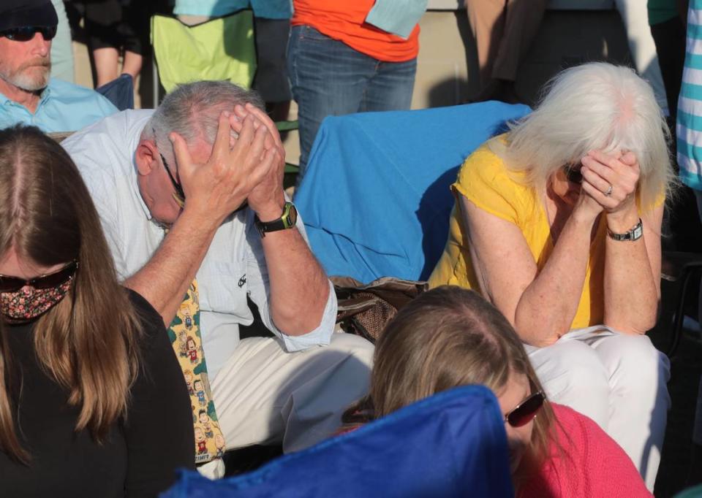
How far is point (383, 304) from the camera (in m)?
6.551
